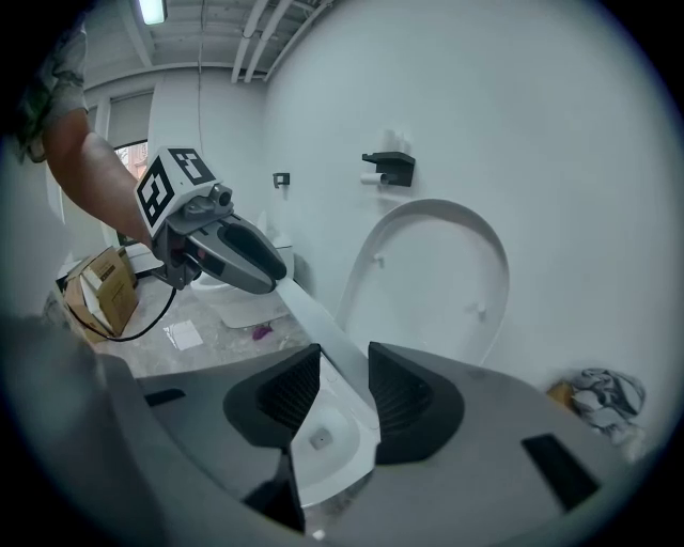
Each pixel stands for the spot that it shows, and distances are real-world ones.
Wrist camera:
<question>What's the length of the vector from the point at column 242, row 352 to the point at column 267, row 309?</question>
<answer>0.381 metres</answer>
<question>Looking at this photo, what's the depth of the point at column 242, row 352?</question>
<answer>0.936 metres</answer>
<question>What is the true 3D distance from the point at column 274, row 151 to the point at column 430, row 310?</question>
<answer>2.027 metres</answer>
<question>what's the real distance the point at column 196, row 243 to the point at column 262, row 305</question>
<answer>1.208 metres</answer>
